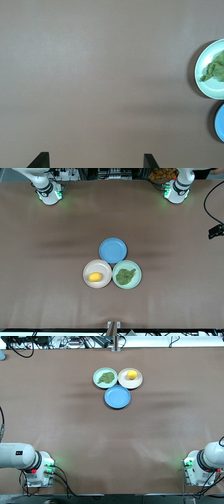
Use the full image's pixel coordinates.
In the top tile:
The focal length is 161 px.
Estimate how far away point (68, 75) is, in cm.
56.6
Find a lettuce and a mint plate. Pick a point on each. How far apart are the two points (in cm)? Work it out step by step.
Lettuce: pixel (223, 69), depth: about 52.7 cm
Mint plate: pixel (211, 89), depth: about 54.8 cm
Difference across the image: about 6.9 cm
Depth difference = 54.8 - 52.7 = 2.1 cm
Straight-line distance = sqrt(difference across the image^2 + depth difference^2) = sqrt(6.9^2 + 2.1^2) = 7.2 cm
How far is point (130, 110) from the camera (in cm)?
58.5
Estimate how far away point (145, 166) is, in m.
0.14
